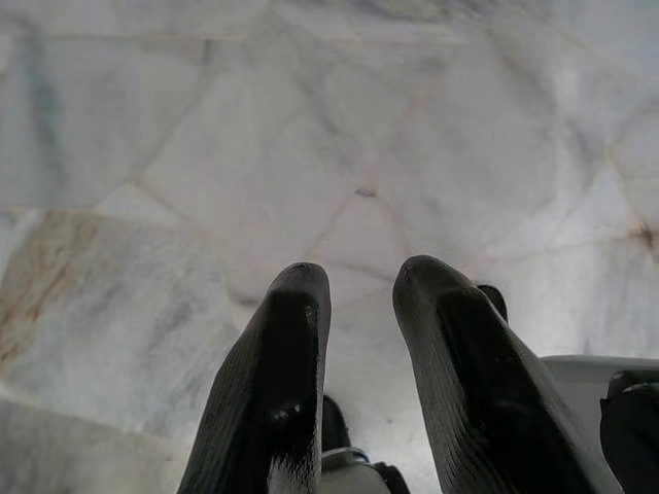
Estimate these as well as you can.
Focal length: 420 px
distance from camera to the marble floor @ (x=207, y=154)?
The marble floor @ (x=207, y=154) lies at roughly 71.3 cm from the camera.
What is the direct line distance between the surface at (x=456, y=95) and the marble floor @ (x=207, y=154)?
The straight-line distance between the surface at (x=456, y=95) and the marble floor @ (x=207, y=154) is 43.8 cm.
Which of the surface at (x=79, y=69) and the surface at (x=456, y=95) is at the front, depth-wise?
Out of the surface at (x=79, y=69) and the surface at (x=456, y=95), closest to the camera is the surface at (x=456, y=95).
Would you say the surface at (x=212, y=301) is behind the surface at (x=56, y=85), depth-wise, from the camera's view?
no
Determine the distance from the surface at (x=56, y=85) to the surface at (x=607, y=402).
The segment joining the surface at (x=56, y=85) and the surface at (x=607, y=402) has a length of 100.8 cm.
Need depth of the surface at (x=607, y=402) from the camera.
The depth at the surface at (x=607, y=402) is 32.2 cm.
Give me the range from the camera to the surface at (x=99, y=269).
The estimated depth of the surface at (x=99, y=269) from the camera is 68.6 cm.
